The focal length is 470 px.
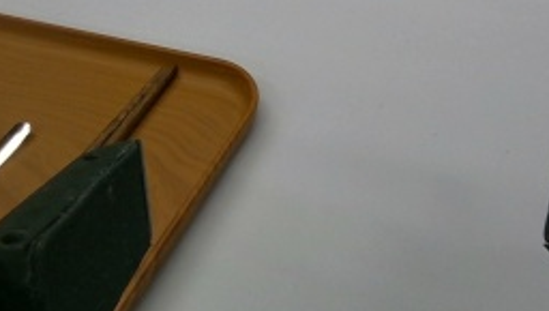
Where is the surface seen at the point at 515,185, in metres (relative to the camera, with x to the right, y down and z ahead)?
(0.100, 0.012, 0.186)

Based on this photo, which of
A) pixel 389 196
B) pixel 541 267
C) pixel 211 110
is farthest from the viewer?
pixel 211 110

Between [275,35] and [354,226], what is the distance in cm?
14.0

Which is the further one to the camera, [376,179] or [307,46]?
[307,46]

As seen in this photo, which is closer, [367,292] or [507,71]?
[367,292]

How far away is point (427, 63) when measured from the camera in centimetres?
24.5

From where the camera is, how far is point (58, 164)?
21.5 centimetres

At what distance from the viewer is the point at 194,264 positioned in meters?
0.178

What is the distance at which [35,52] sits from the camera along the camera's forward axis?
27.9cm

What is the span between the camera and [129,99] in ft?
0.796

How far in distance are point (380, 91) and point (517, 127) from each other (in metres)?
0.067

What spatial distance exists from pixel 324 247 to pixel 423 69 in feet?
0.393

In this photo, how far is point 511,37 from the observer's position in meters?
0.254

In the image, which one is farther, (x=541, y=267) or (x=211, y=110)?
(x=211, y=110)

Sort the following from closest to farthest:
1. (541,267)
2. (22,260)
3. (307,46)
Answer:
(22,260) → (541,267) → (307,46)

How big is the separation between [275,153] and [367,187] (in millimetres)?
45

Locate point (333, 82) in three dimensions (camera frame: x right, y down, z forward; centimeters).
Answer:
(3.1, -3.8, 24.1)

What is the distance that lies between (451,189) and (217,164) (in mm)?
97

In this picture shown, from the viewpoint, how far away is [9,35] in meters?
0.292

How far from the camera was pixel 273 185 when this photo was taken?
0.199 meters

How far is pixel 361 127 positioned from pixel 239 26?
11.4 cm

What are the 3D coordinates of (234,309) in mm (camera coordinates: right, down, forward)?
(-13, 53, 164)

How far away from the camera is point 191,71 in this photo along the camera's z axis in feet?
0.817
